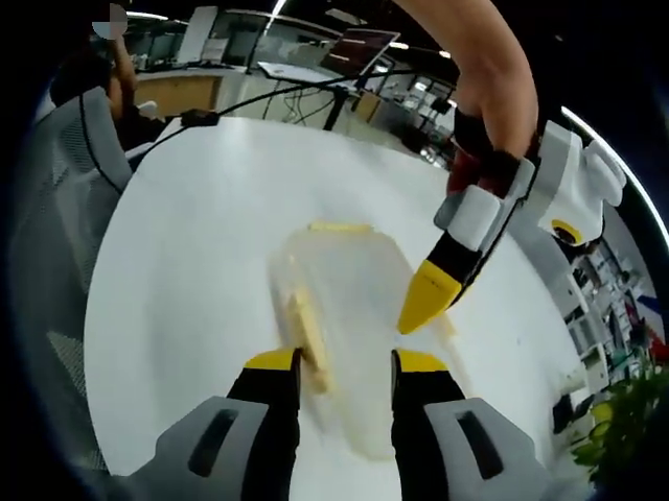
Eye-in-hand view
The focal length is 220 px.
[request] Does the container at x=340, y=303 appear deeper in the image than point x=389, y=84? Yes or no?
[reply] no
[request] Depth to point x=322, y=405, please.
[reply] Around 148 mm.
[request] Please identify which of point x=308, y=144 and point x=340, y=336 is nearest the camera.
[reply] The nearer one is point x=340, y=336.
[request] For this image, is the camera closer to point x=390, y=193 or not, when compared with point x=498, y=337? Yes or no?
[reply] no
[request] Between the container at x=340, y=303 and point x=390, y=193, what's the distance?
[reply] I'd say 304 mm.
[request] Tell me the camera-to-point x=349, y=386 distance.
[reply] Looks like 168 mm.
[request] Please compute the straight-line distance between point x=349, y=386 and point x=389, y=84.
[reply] Looks like 5902 mm.
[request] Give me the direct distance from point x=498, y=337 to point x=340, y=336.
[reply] Best guess: 286 mm.
